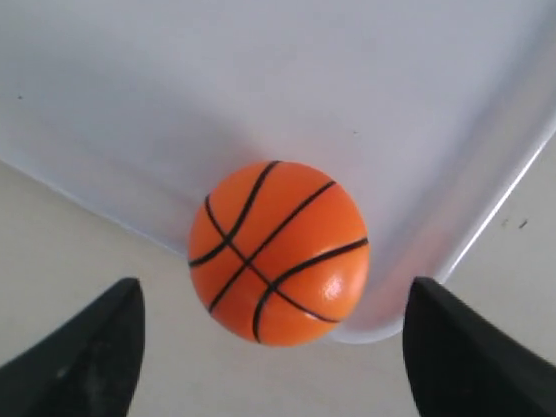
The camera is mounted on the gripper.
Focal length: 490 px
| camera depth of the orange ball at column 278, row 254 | 13.9 centimeters |
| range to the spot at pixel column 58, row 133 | 18.3 centimeters |
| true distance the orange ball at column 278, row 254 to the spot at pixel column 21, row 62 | 11.9 centimeters |
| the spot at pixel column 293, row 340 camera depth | 14.9 centimeters |
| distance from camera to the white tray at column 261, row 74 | 18.2 centimeters |
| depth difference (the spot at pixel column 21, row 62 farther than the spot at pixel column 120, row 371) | 7.3 centimeters |
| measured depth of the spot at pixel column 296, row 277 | 14.0 centimeters |
